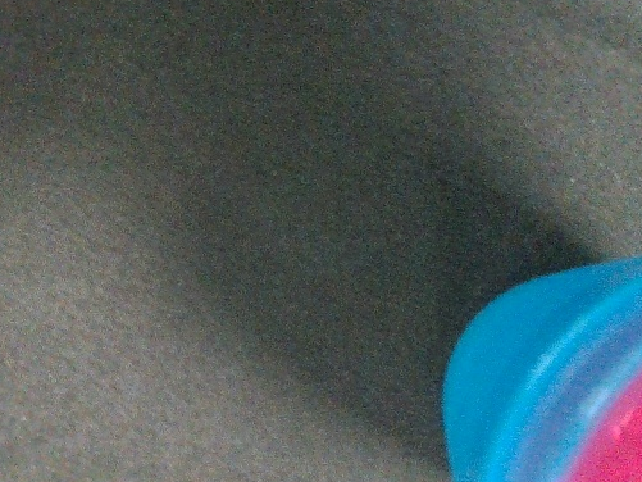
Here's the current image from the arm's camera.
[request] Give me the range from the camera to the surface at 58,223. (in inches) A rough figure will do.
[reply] Estimated at 7 in.
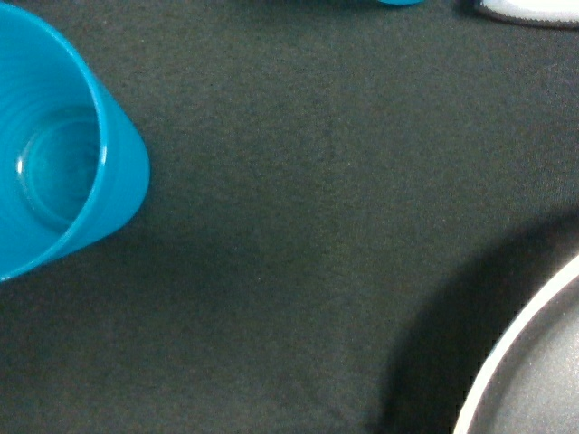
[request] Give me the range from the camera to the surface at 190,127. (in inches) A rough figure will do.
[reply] Estimated at 9 in.
